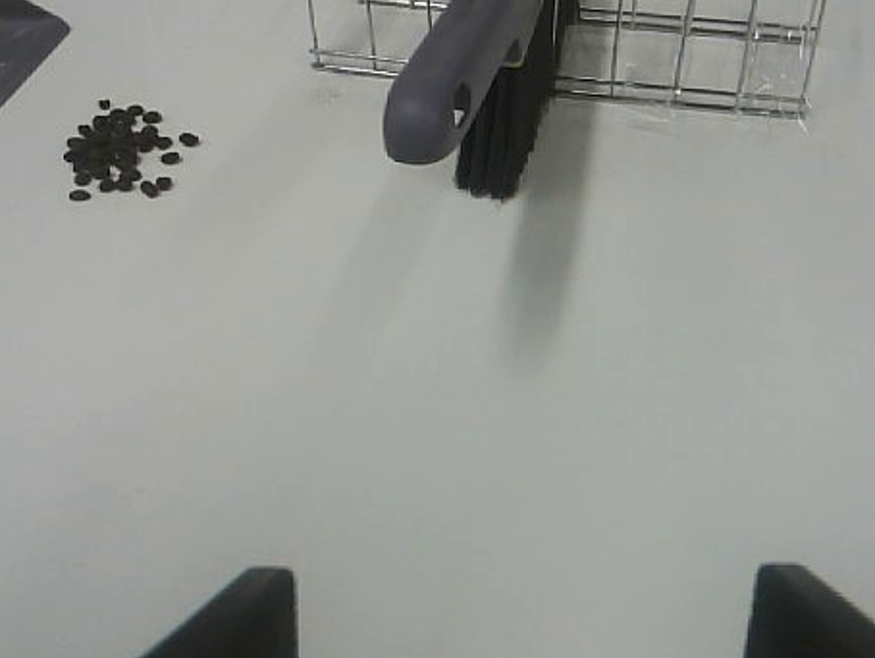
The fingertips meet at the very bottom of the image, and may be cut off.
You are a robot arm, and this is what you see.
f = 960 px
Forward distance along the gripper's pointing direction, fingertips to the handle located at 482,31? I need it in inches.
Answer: 12.3 inches more.
